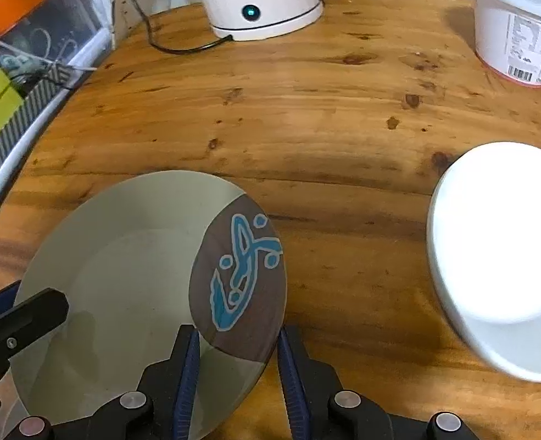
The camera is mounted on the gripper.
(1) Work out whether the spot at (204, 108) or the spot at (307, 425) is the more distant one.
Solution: spot at (204, 108)
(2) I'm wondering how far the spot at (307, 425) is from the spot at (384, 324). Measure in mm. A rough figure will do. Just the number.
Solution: 110
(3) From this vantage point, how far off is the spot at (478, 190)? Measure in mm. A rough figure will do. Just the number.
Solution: 133
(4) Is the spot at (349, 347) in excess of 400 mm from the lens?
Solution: no
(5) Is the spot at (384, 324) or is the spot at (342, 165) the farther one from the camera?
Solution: spot at (342, 165)
